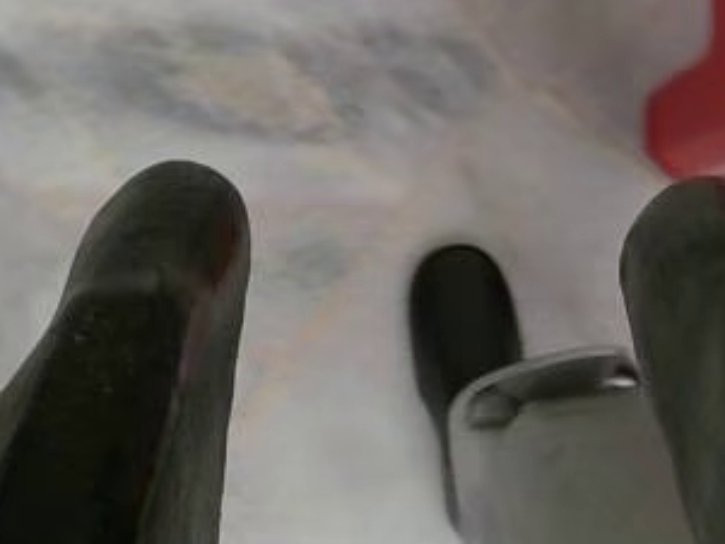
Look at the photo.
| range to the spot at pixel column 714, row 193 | 10.5cm. |
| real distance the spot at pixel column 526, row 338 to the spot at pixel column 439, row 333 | 6.3cm. |
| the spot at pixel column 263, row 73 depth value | 67.7cm. |
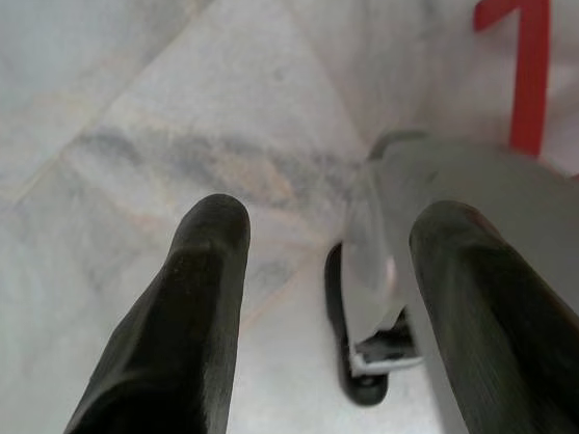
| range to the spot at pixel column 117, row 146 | 56.7cm. |
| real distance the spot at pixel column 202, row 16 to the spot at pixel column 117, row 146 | 20.8cm. |
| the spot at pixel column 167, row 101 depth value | 56.3cm. |
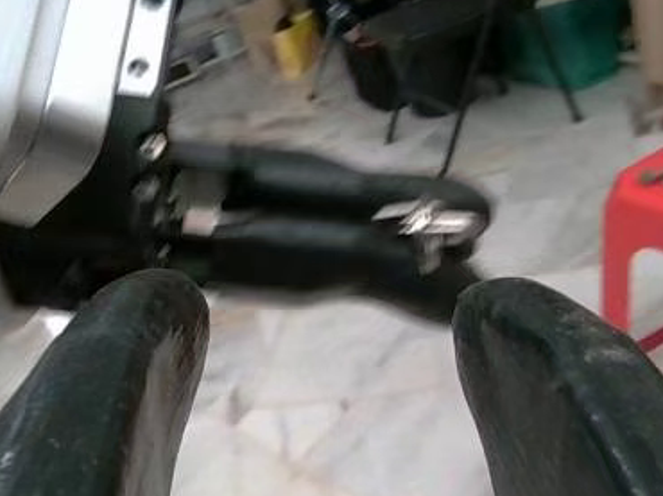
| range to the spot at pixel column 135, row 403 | 6.4cm. |
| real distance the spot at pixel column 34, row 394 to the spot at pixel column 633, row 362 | 5.7cm. |
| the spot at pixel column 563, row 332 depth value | 7.5cm. |
